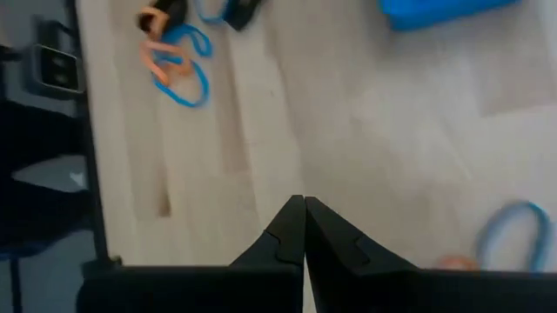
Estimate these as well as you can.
> Give the end-effector-frame move to the blue basket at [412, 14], all three parts.
right 70 millimetres, up 78 millimetres and forward 94 millimetres
